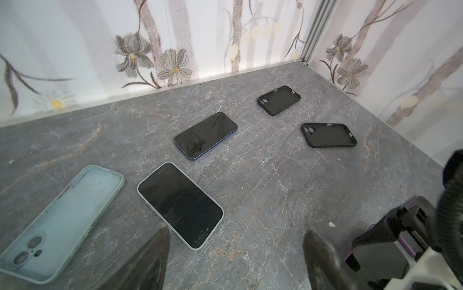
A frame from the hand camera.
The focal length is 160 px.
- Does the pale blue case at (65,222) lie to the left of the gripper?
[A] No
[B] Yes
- [B] Yes
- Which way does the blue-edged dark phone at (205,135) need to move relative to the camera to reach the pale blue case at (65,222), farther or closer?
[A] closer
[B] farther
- [A] closer
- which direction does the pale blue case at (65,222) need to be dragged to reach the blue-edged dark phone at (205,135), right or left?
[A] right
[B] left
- [A] right
